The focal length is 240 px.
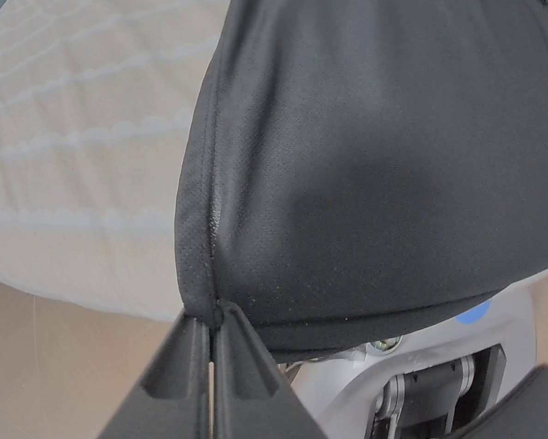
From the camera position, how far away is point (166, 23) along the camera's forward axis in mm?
168

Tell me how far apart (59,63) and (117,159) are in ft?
0.567

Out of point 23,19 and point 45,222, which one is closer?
point 45,222

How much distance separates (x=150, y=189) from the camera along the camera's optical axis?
0.152 meters

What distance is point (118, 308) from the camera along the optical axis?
0.146 m

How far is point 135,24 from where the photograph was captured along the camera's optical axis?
6.59 inches

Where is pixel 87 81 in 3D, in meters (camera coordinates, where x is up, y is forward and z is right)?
(0.132, 0.159, -0.176)

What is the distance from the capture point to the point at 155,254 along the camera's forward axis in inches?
5.85

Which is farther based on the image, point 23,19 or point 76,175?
point 23,19

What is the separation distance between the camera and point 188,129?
0.514ft

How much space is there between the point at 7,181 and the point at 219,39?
258 millimetres

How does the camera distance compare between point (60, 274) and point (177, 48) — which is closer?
point (60, 274)

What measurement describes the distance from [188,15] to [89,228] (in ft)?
0.717

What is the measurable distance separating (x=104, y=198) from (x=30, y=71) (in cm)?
23.8

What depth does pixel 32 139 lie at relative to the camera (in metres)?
0.151

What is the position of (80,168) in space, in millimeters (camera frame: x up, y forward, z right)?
(38, 151, -156)

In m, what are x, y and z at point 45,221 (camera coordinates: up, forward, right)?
(-0.009, 0.145, -0.192)

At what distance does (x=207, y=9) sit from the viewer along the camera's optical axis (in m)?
0.170

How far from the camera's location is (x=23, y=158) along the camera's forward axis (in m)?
0.149

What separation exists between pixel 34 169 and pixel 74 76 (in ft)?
0.355

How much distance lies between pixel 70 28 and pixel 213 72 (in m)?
0.243
